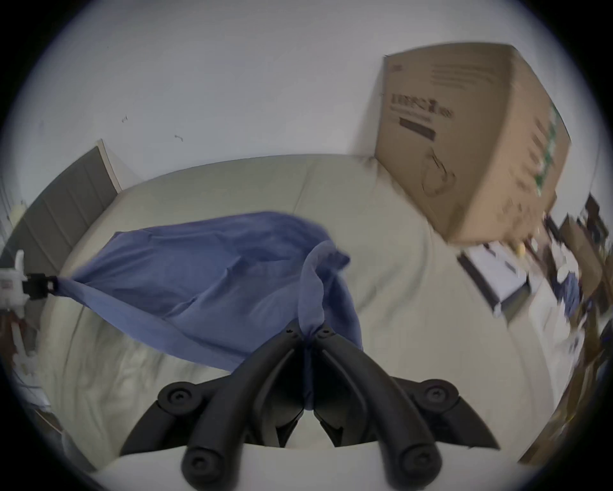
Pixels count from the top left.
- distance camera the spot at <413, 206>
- Roughly 46.6 centimetres from the viewpoint.
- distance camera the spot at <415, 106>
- Roughly 38.0 centimetres from the viewpoint.
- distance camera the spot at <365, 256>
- Roughly 32.7 centimetres from the viewpoint.
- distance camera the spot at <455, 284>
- Roughly 27.2 centimetres from the viewpoint.
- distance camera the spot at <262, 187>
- Roughly 52.1 centimetres from the viewpoint.
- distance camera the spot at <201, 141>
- Roughly 66.8 centimetres from the viewpoint.
